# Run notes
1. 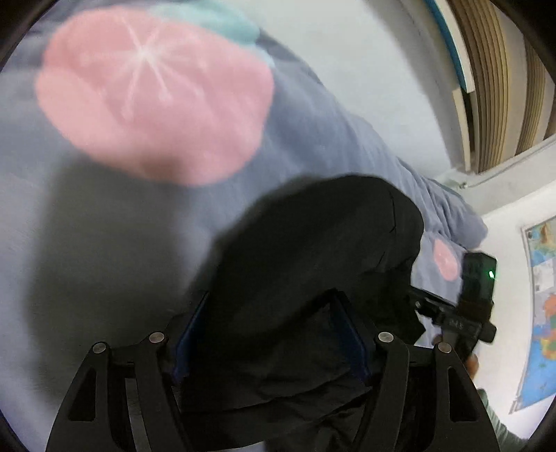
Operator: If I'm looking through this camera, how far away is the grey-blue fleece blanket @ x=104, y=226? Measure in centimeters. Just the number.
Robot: 7.4
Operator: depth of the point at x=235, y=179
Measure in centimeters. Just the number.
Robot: 11.7
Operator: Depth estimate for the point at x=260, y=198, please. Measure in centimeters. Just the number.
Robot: 13.1
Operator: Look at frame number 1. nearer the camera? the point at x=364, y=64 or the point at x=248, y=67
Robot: point at x=248, y=67
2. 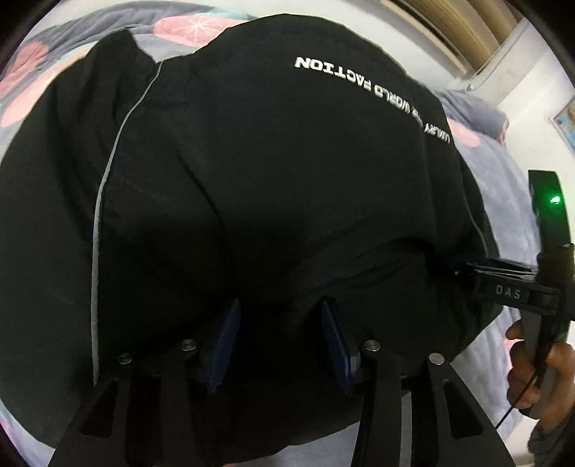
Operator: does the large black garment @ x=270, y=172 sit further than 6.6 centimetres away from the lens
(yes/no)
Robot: Yes.
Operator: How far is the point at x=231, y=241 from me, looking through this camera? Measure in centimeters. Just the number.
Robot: 11.4
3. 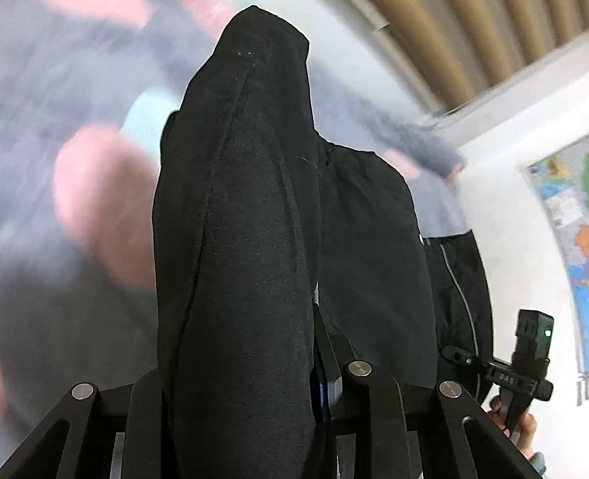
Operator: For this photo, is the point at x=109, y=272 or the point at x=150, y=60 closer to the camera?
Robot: point at x=109, y=272
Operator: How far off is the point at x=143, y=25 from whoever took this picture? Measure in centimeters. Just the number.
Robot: 37.4
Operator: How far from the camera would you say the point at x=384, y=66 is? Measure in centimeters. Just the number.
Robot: 88.0
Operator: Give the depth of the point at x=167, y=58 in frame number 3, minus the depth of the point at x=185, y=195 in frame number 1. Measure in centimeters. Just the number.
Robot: 29.7
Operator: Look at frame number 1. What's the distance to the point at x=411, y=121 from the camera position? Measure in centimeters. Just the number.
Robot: 32.5
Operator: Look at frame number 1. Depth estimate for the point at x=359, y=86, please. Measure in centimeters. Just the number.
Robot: 25.9
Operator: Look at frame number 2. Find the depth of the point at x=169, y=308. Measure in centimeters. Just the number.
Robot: 10.5
